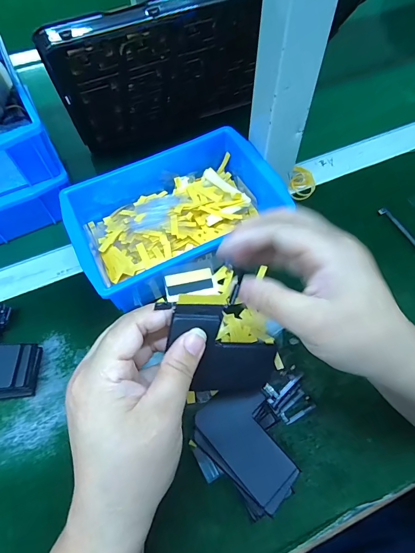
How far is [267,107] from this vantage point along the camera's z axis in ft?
0.968

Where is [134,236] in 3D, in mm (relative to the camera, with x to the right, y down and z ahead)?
(-76, -42, 346)

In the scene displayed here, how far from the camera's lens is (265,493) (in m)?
0.230

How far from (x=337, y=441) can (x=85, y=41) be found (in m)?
0.356

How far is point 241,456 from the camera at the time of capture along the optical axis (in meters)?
0.240

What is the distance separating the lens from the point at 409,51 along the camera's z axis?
1486 mm

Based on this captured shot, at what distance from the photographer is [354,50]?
1631 millimetres

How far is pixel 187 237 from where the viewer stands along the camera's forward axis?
339 millimetres

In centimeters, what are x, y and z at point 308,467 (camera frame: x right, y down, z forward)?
(8.0, 15.1, 26.2)

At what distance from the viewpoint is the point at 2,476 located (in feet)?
0.870

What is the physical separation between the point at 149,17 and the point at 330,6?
129 mm

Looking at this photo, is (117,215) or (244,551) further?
(117,215)

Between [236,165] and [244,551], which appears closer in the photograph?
[244,551]

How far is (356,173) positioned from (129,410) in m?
0.395

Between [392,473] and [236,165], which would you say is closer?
[392,473]

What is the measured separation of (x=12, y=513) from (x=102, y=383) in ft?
0.599

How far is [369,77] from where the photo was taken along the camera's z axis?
5.587ft

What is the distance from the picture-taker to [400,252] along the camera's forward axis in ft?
1.171

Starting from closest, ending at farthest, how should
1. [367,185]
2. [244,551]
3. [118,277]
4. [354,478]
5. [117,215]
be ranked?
[244,551], [354,478], [118,277], [117,215], [367,185]

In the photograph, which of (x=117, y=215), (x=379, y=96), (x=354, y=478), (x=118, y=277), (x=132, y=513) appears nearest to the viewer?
(x=132, y=513)

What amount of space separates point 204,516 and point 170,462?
0.382 feet

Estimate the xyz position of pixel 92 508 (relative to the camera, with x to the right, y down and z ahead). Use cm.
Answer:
(-5.4, 10.8, 15.4)

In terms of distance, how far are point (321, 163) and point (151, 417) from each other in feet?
1.266
